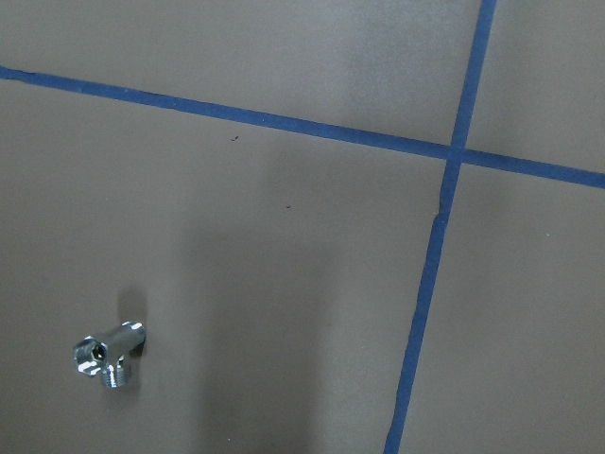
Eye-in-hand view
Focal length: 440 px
Measured from the camera, the surface at (x=320, y=73) is 31.8 centimetres away.
The estimated depth of the surface at (x=588, y=404) from the camera is 30.3 centimetres.
Along the camera's viewing axis, the surface at (x=467, y=406) is 31.2 centimetres out.
